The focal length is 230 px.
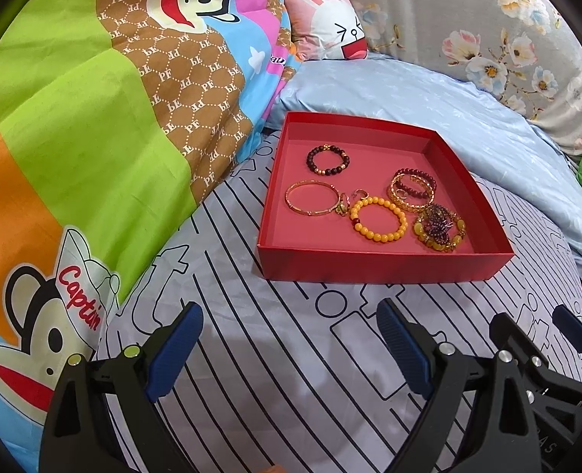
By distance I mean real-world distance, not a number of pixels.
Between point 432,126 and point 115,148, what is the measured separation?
468mm

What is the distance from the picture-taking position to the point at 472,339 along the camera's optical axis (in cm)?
15.0

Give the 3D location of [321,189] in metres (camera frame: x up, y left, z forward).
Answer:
(0.054, -0.035, 0.266)

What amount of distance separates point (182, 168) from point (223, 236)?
0.275 ft

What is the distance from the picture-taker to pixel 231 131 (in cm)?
28.5

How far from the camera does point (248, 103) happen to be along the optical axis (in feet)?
1.026

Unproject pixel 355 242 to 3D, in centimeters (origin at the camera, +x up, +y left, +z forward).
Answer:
(-0.6, -6.2, 21.9)

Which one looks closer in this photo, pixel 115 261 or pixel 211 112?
pixel 115 261

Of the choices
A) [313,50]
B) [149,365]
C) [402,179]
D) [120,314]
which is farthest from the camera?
[313,50]

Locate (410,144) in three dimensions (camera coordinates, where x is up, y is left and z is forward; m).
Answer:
(0.146, -0.191, 0.317)

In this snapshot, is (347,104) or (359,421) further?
(347,104)

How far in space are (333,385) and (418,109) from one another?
0.498m

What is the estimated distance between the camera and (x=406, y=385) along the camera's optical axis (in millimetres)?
136

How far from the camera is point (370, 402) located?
13.1cm

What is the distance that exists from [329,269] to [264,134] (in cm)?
35.0

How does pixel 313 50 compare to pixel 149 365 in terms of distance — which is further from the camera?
pixel 313 50

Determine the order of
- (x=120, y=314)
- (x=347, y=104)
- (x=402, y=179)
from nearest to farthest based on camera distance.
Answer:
1. (x=120, y=314)
2. (x=402, y=179)
3. (x=347, y=104)

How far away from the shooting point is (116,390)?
4.0 centimetres

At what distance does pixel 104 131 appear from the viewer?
0.151 meters

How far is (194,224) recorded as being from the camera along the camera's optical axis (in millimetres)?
233

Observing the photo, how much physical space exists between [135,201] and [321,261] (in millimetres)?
183

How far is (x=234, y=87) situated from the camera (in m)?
0.253

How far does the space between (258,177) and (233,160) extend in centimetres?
5.8
